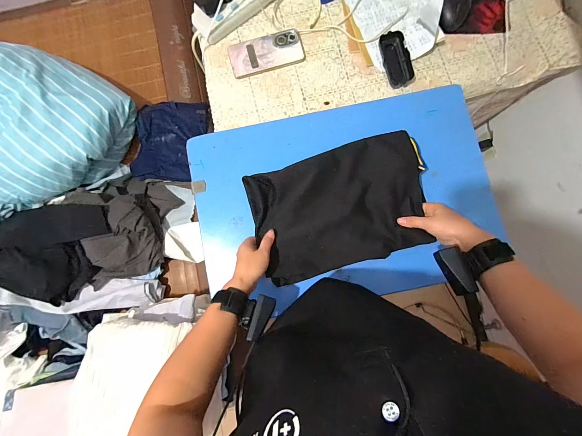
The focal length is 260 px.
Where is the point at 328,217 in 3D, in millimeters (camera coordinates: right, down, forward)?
(74, -1, 521)

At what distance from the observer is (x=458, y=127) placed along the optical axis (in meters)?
0.55

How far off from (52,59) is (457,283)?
1.22 m

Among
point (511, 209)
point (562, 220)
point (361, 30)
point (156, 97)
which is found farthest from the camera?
point (156, 97)

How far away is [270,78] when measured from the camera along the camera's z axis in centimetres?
60.5

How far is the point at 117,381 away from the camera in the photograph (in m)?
0.54

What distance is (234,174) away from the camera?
56.0 centimetres

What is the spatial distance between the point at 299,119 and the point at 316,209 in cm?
21.9

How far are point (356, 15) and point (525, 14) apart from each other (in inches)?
15.65

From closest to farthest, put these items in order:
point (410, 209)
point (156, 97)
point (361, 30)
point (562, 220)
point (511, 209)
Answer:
point (410, 209), point (361, 30), point (562, 220), point (511, 209), point (156, 97)

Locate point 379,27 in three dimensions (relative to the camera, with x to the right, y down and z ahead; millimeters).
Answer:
(203, -436, 601)

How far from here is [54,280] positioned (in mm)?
788

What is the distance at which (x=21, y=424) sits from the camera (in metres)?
0.74

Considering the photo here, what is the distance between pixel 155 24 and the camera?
1005 mm

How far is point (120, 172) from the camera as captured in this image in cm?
92.5

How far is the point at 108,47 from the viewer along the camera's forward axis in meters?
1.01

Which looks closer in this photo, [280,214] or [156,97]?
[280,214]

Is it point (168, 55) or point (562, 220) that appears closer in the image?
point (562, 220)

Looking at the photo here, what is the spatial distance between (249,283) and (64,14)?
1.33 m

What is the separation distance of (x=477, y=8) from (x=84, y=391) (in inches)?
47.33

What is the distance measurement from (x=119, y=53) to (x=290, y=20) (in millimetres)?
780

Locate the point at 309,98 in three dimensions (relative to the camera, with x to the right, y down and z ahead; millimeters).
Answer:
(43, -271, 598)

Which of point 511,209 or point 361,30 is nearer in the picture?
point 361,30
